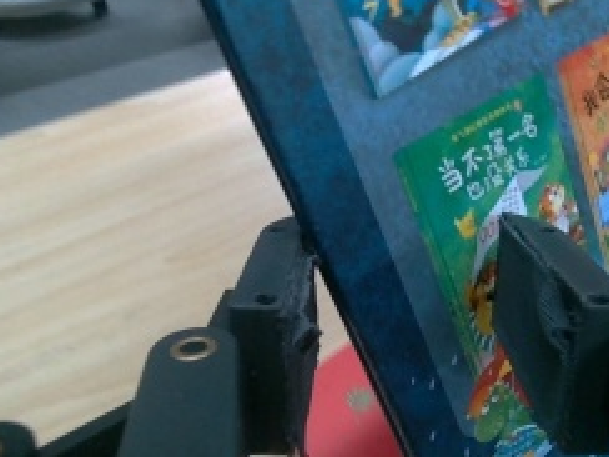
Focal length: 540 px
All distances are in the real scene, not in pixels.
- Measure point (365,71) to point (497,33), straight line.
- Approximately 3.2 centimetres.
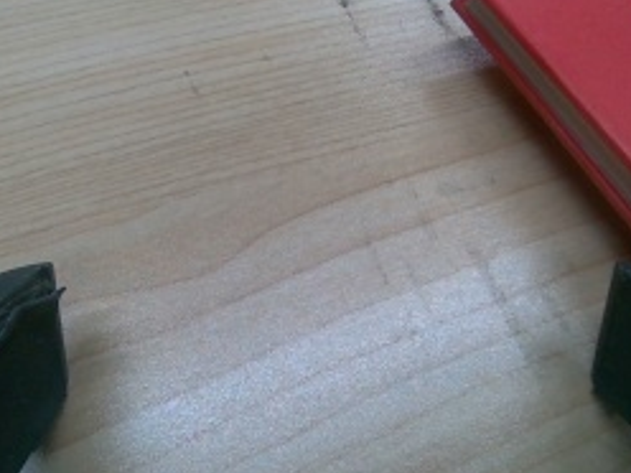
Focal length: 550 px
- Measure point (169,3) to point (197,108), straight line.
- Approximately 3.5 centimetres.
